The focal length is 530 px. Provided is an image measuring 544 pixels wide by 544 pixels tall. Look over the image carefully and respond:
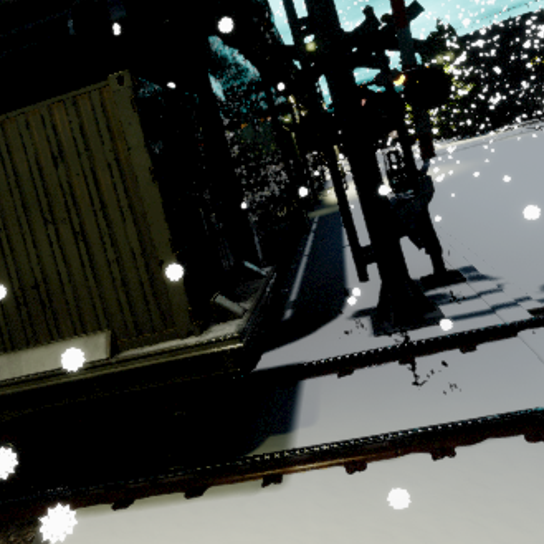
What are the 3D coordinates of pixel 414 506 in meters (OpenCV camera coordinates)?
(1.07, 1.75, 4.61)

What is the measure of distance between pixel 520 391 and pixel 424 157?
496 cm

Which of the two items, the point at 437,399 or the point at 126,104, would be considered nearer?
the point at 126,104

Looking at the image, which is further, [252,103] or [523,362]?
[252,103]

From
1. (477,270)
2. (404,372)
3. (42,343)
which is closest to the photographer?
(42,343)

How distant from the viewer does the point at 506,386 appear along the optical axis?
602cm

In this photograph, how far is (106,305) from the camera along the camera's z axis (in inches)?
211

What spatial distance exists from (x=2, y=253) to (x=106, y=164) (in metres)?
1.51

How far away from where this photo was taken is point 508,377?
6.19 m

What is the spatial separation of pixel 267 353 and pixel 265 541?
4279mm

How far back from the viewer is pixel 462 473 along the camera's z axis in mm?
4846

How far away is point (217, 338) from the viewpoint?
5.05 metres

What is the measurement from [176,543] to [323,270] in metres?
9.28

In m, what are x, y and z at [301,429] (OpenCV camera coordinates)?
(0.28, 1.63, 6.21)

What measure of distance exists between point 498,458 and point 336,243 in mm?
12063

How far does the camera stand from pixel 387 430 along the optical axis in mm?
5745

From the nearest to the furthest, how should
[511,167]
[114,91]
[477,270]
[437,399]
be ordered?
[114,91], [437,399], [477,270], [511,167]

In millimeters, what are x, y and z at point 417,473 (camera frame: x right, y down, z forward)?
(1194, 1637, 4989)

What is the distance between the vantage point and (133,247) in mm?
5166

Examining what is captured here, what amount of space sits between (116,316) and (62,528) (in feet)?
9.77

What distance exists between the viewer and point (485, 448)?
5078 mm

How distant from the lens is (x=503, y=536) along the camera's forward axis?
4.12 metres

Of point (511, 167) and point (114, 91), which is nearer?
point (114, 91)
